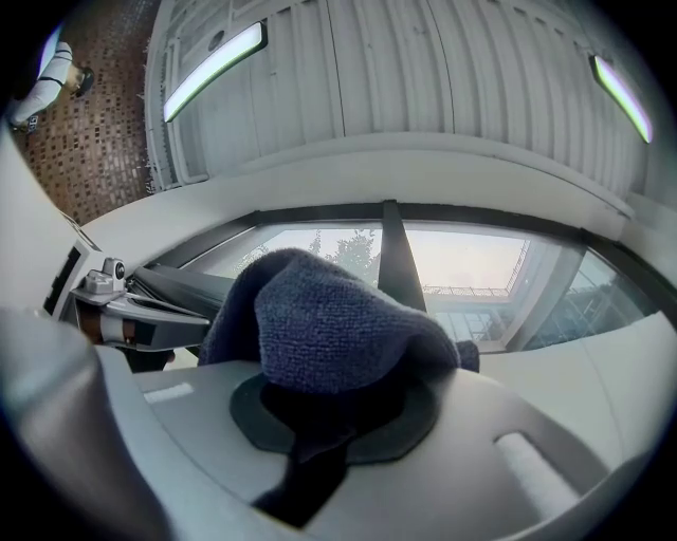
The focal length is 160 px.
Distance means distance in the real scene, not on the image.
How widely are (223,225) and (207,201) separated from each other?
169 mm

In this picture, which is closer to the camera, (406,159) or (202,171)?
(406,159)

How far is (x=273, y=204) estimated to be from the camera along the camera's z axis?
3.331 ft

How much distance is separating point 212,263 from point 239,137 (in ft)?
3.816

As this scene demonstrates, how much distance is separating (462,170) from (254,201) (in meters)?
1.323

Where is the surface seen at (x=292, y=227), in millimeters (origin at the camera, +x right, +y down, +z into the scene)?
(-302, -262, 1011)

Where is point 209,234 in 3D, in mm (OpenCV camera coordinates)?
(-704, -184, 728)

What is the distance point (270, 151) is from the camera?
1061 millimetres

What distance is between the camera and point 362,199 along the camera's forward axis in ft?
2.804

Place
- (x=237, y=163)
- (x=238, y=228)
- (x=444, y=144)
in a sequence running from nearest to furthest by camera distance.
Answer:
(x=444, y=144) < (x=238, y=228) < (x=237, y=163)

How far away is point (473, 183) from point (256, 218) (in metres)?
1.385

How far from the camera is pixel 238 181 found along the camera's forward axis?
35.52 inches

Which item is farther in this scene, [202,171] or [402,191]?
[202,171]

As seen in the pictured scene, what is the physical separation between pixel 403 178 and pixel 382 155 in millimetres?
160

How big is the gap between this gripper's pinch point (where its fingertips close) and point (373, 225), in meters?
0.820

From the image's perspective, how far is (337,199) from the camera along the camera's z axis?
0.890 metres

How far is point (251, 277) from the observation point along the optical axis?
0.079 m

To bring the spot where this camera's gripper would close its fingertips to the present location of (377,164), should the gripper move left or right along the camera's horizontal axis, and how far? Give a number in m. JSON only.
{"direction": "right", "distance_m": 0.209}

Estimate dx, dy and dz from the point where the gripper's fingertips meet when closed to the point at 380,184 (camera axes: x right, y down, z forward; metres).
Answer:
(0.232, -0.502, 0.683)

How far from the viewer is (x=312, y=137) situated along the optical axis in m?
0.948

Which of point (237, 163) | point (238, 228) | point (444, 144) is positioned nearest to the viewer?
point (444, 144)

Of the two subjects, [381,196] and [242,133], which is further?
[242,133]

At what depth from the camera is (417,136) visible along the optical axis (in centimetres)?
67.1

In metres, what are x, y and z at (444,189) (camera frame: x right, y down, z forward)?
(0.563, -0.413, 0.706)

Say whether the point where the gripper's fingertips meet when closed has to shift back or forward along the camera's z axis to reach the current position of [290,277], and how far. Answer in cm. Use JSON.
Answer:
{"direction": "back", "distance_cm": 3.2}

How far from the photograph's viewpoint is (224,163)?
118.4 cm

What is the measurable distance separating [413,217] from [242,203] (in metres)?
1.097
